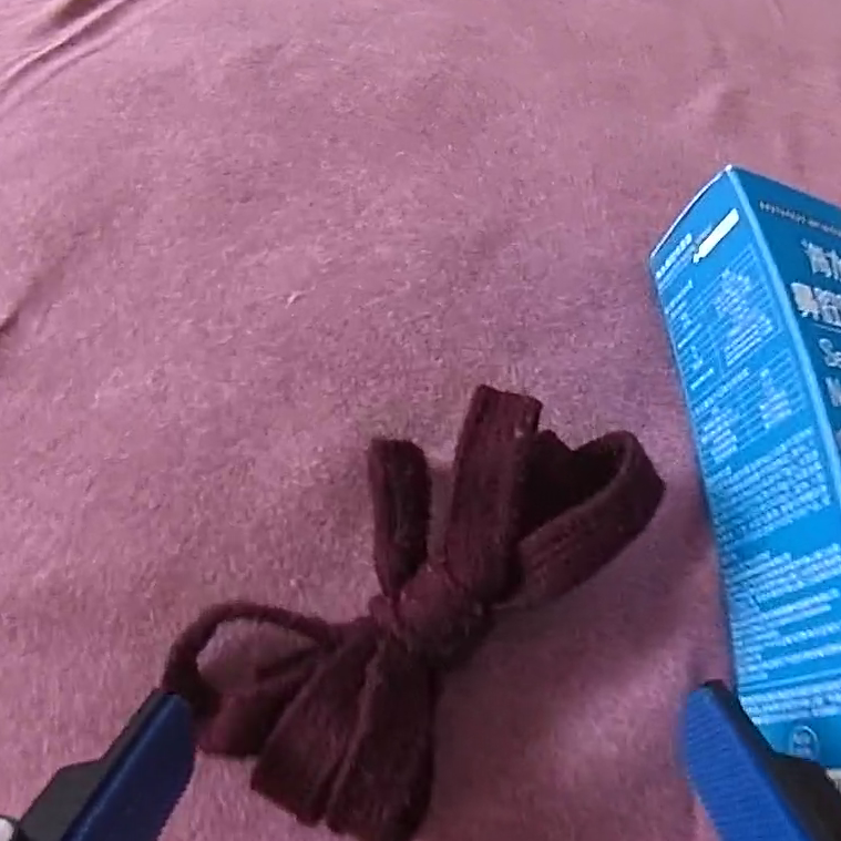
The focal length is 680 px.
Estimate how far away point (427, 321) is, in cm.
17.1
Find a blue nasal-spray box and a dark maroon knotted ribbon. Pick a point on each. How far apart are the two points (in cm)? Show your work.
Blue nasal-spray box: pixel (817, 499), depth ≈ 12.6 cm
Dark maroon knotted ribbon: pixel (406, 622), depth ≈ 13.1 cm
Gap in the image plane ≈ 8.8 cm
Depth gap = 13.1 − 12.6 = 0.5 cm
Straight-line distance = √(gap in the image plane² + depth gap²) = √(8.8² + 0.5²) = 8.8 cm
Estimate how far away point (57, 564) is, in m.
0.134
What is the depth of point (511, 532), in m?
0.133
